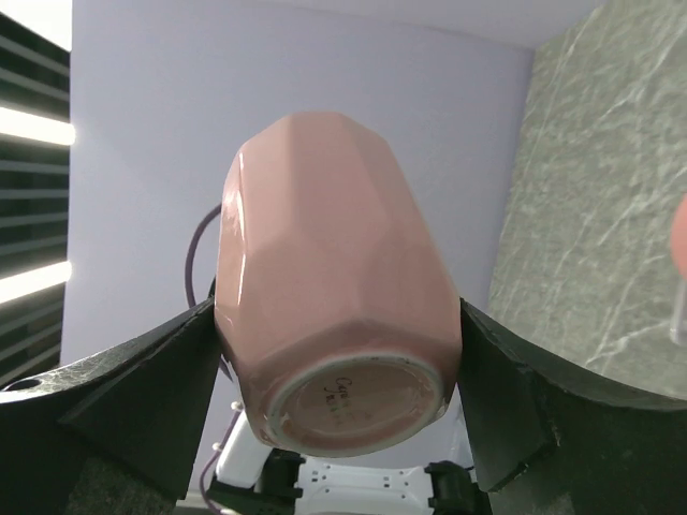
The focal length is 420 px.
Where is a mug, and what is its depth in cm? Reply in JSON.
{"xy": [333, 290], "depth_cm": 10.8}
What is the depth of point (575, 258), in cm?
58.6
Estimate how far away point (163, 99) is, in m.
0.80
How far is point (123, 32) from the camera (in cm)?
77.3
